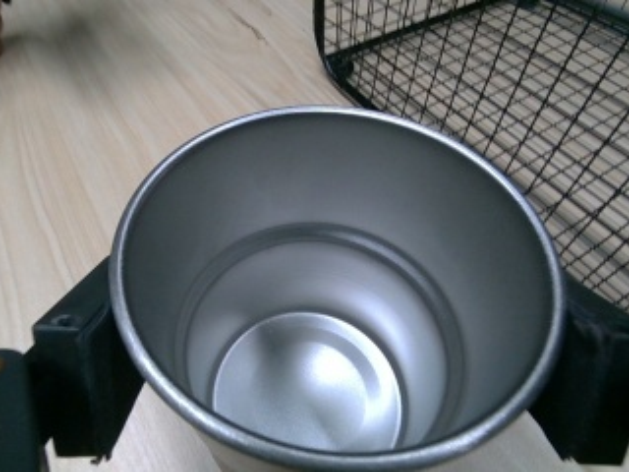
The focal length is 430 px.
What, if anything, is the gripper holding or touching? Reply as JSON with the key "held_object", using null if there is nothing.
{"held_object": "metal cup"}
Of the surface at (339, 176) and the cup seen at (309, 299), which is a longer way from the camera?
The cup seen at (309, 299).
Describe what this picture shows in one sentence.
An empty silver metal cup sits between the black jaws of a gripper above a light wood-grain surface, with a black wire mesh basket nearby.
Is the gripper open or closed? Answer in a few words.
Partly open, around an object
I want to know how far the surface at (270, 246) is from the camera. Use cm.
Approximately 11.0 centimeters.
How far is the surface at (103, 240) from me, looking through this camera (cm)?
Approximately 20.4 centimeters.
